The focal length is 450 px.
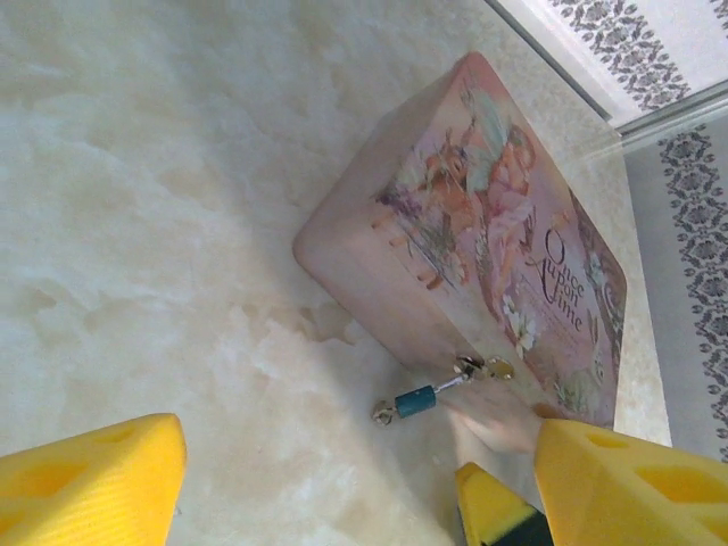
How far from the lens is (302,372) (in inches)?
10.19

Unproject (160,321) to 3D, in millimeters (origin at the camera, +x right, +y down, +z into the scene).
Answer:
(-94, 21, 215)

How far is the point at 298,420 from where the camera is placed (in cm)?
25.0

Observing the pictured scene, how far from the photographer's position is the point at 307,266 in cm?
27.0

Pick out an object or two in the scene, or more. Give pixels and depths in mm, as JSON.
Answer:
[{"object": "pink tin", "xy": [478, 250], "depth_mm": 251}]

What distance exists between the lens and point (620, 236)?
0.654 metres

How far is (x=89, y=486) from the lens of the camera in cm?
6.4

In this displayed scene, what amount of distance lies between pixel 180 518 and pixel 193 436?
0.116 ft

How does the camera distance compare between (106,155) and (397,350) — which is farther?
(397,350)

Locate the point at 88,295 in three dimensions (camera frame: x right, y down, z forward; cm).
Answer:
(-11.9, 0.8, 19.8)

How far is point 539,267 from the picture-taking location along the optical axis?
0.294m

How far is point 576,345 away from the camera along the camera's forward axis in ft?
0.989

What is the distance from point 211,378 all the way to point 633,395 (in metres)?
0.545

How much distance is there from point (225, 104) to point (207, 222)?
7.7 centimetres

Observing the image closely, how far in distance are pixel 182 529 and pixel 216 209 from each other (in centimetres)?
15.8

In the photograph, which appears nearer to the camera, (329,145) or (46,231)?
(46,231)

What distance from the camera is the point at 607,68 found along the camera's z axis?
26.80 inches
